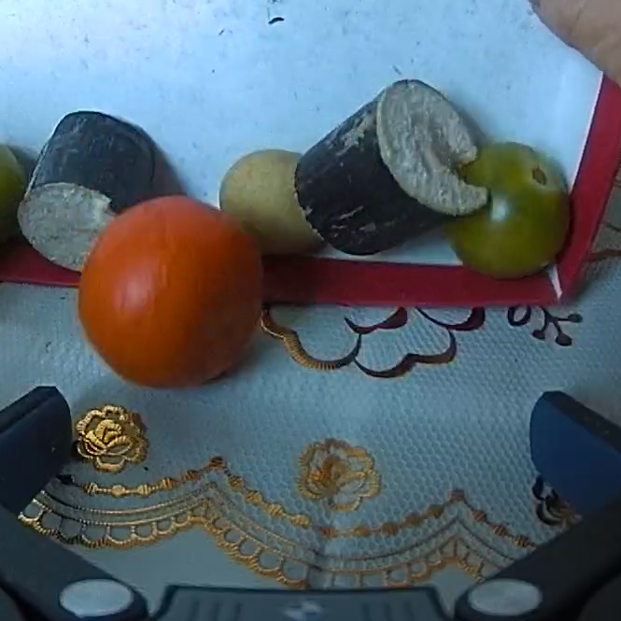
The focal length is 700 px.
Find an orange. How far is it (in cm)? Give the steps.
Position in the image: (173, 275)
Opposite edges: (79, 291), (261, 291)
Span in the image = 261 − 79 = 182 px
Actual span ≈ 4.0 cm
Distance from the camera = focal length × actual span / span in the image = 700 × 4.0 / 182 = 15.4 cm
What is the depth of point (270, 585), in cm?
12.5
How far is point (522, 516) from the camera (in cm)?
13.6
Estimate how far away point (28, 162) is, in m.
0.201
